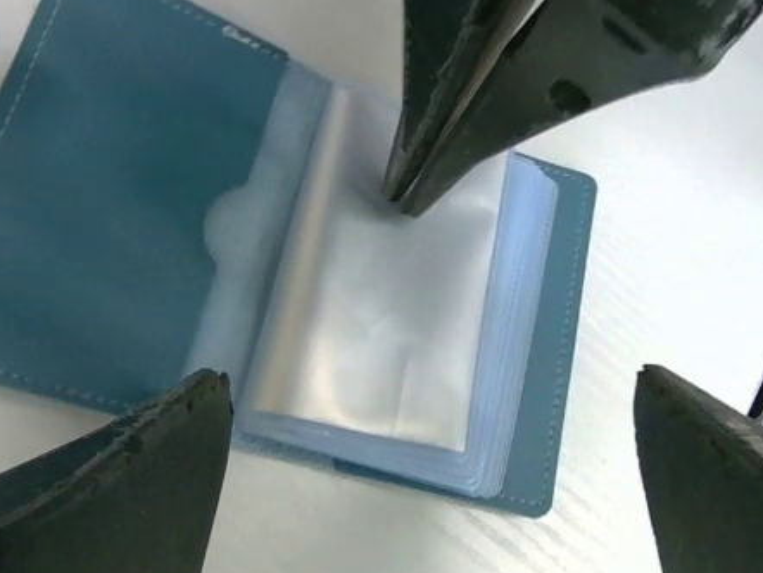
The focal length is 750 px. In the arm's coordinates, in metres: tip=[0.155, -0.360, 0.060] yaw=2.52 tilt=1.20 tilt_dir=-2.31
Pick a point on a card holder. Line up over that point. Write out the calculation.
Card holder: pixel (95, 280)
Where the gripper would land: (377, 418)
Error right in the image ≈ -0.072 m
Error up in the image ≈ 0.031 m
Image right, in the arm's axes = (cos(yaw), sin(yaw)) = (cos(2.52), sin(2.52)) = (-0.813, 0.582)
Image up, in the arm's axes = (-sin(yaw), cos(yaw)) = (-0.582, -0.813)
Move = error right * image right + error up * image up = -0.072 * (-0.813, 0.582) + 0.031 * (-0.582, -0.813) = (0.040, -0.067) m
Goal = tip + move = (0.155, -0.360) + (0.040, -0.067) = (0.195, -0.427) m
Distance to move = sqrt(0.040^2 + (-0.067)^2) = 0.078 m
Lined up already (within 0.02 m)? 0.078 >= 0.02, so no
